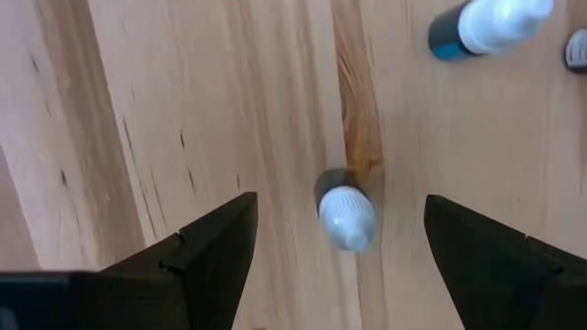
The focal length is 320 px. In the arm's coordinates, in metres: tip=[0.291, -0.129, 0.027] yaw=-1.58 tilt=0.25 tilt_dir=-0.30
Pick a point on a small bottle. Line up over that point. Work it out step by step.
Small bottle: at (499, 19)
Where the gripper would land: (348, 210)
Offset right in the image ≈ 0.039 m
Offset up in the image ≈ 0.058 m
Image right, in the arm's axes = (cos(yaw), sin(yaw)) = (cos(-1.58), sin(-1.58)) = (-0.009, -1.000)
Image up, in the arm's axes = (-sin(yaw), cos(yaw)) = (1.000, -0.009)
Move = offset right * image right + offset up * image up = 0.039 * (-0.009, -1.000) + 0.058 * (1.000, -0.009) = (0.058, -0.040) m
Goal = tip + move = (0.291, -0.129) + (0.058, -0.040) = (0.349, -0.169) m
Distance to move = sqrt(0.058^2 + (-0.040)^2) = 0.070 m
Lined up already (within 0.02 m)? 0.070 >= 0.02, so no
